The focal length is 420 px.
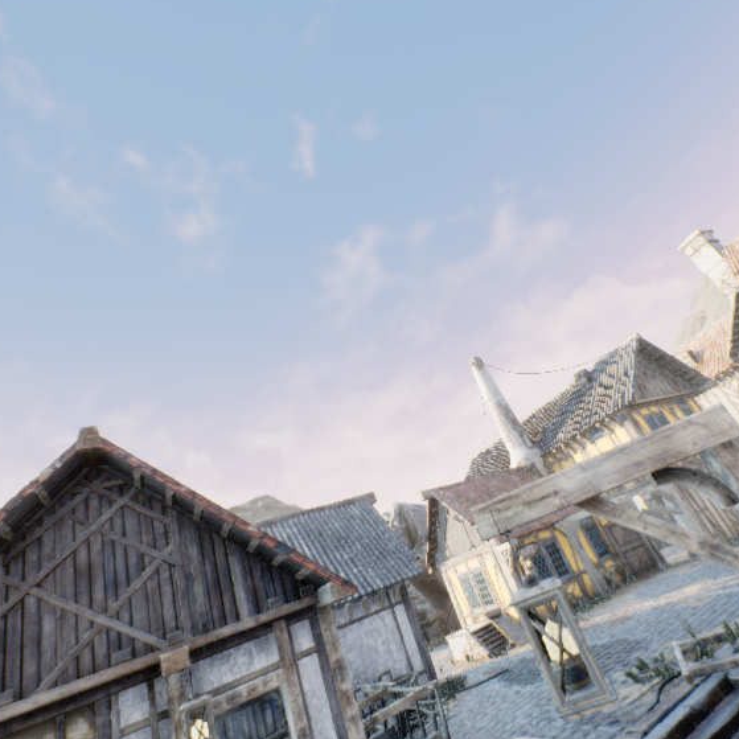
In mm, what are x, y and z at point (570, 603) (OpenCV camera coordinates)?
(7112, 8308, 14407)

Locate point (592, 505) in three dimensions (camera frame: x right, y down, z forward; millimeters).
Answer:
(1290, 792, 2367)

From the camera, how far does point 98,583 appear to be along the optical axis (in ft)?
18.1

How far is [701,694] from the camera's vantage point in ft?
18.8

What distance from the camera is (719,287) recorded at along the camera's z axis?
24.1 meters

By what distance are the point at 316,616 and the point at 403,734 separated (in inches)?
180

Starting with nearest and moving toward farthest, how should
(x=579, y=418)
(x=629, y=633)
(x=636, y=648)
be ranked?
1. (x=636, y=648)
2. (x=629, y=633)
3. (x=579, y=418)

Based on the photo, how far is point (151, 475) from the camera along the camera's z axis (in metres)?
5.87

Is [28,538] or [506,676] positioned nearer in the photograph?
[28,538]

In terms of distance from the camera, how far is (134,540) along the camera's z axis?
19.5ft

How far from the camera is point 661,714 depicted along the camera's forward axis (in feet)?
18.3

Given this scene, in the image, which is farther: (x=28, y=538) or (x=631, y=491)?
(x=631, y=491)

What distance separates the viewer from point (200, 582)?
5.88 metres

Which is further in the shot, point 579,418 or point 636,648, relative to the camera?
point 579,418

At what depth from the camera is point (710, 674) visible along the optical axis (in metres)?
6.17

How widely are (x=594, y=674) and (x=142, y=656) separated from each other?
5.55m

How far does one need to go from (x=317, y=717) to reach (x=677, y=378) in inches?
829

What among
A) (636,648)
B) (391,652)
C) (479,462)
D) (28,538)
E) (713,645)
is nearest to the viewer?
(28,538)

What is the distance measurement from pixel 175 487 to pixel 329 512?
9132mm

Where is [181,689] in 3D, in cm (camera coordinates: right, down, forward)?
(-231, 396, 516)

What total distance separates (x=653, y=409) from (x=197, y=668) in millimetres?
19121

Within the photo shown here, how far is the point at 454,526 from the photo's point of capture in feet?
55.0

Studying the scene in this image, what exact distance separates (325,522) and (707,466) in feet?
41.8
